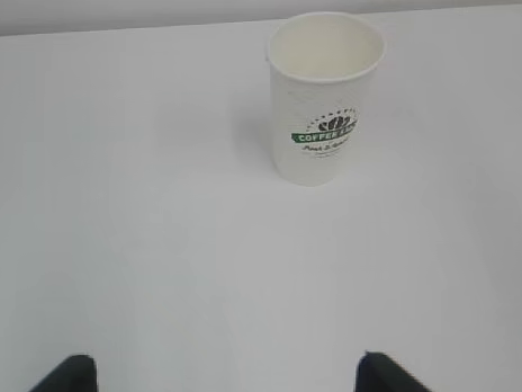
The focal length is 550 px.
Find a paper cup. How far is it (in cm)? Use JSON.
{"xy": [324, 54], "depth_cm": 44.6}
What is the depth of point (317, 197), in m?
0.469
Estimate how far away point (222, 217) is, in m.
0.459
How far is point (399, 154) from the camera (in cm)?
49.7
